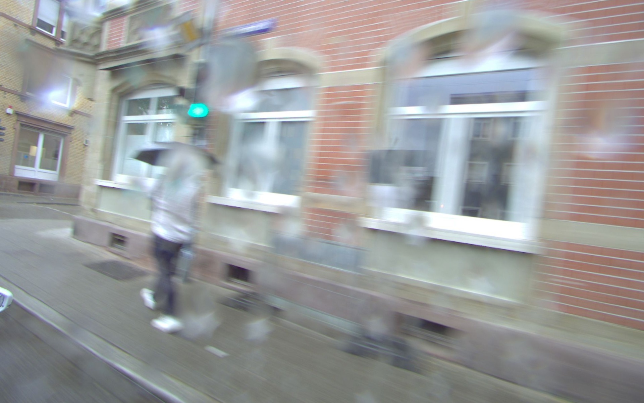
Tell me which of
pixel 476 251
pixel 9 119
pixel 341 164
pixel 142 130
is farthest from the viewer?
pixel 9 119

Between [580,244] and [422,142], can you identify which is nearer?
[580,244]

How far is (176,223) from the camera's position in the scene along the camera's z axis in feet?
11.4

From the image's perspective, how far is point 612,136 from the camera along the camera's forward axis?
9.36 feet

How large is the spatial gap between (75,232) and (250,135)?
14.9ft

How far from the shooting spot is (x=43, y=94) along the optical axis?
58.1 feet

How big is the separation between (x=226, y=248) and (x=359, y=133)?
260cm

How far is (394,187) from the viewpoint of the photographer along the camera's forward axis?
328cm

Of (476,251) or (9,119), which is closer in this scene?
(476,251)

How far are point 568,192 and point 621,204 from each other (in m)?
0.38

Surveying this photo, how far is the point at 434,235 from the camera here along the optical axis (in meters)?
3.50

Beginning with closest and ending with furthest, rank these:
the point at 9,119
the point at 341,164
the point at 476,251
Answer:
the point at 476,251, the point at 341,164, the point at 9,119

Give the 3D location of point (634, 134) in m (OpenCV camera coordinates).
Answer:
(2.62, -0.61, 2.79)

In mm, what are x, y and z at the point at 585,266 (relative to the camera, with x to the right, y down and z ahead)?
(2271, 470, 2871)

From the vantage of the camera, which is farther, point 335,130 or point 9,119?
point 9,119

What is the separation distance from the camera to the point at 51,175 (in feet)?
59.5

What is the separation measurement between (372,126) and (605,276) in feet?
8.60

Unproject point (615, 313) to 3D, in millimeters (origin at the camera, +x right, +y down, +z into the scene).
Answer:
(2419, 815, 2738)

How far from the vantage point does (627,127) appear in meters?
2.82

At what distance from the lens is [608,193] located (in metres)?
2.84

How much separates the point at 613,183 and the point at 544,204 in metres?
0.52

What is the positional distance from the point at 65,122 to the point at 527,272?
23.1 metres

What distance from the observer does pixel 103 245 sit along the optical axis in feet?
21.2
